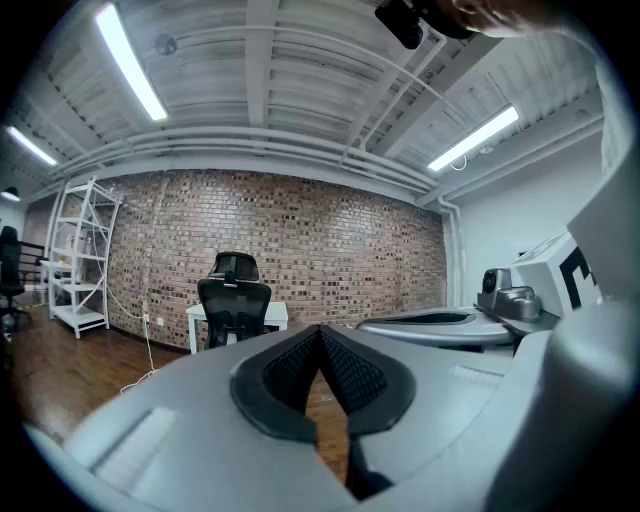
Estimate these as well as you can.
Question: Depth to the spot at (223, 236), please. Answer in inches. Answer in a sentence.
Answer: The spot at (223, 236) has a depth from the camera of 61.4 in.

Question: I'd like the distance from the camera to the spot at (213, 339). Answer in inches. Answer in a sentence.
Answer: The depth of the spot at (213, 339) is 37.7 in.

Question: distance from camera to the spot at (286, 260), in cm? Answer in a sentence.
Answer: The spot at (286, 260) is at a depth of 172.8 cm.

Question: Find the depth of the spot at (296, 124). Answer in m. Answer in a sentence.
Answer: The camera is separated from the spot at (296, 124) by 1.588 m.

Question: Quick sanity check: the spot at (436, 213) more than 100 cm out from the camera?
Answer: Yes

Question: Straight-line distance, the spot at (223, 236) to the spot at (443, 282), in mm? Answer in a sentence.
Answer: The spot at (223, 236) and the spot at (443, 282) sit about 3705 mm from each other.

